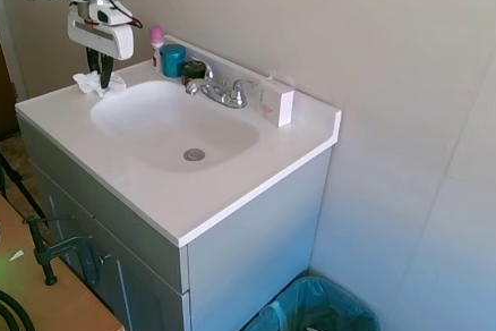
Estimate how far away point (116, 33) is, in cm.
98.4
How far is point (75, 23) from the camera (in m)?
1.07
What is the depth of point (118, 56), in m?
1.01
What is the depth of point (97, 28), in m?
1.03
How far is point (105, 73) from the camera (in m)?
1.08
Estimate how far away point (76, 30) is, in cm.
107.4
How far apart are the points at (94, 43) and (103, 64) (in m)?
0.05
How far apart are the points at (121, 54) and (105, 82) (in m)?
0.12
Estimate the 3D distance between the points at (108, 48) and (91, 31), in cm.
6.7
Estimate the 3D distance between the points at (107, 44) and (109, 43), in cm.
0.9
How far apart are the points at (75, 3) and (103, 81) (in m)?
0.19
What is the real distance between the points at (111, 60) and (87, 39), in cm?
7.4
